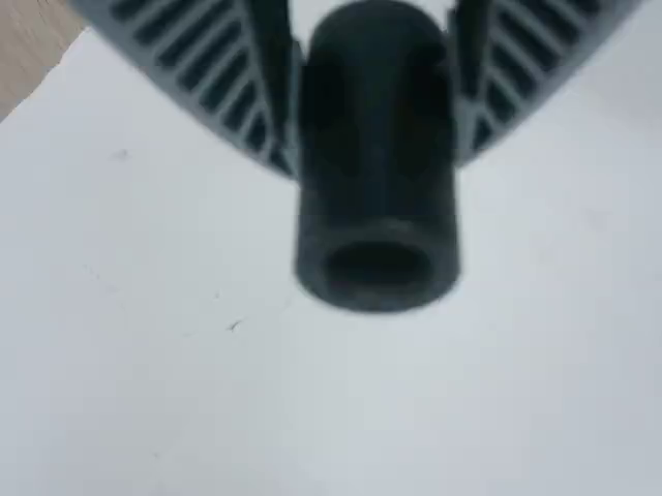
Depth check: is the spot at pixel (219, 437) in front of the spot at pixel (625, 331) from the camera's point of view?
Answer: yes
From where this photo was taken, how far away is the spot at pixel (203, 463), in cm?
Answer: 23.8
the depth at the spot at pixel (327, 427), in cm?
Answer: 25.4
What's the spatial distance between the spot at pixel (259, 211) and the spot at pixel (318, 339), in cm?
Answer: 7.4
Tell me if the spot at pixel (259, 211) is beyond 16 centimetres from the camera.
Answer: yes
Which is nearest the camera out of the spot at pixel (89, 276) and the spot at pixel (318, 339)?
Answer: spot at pixel (89, 276)
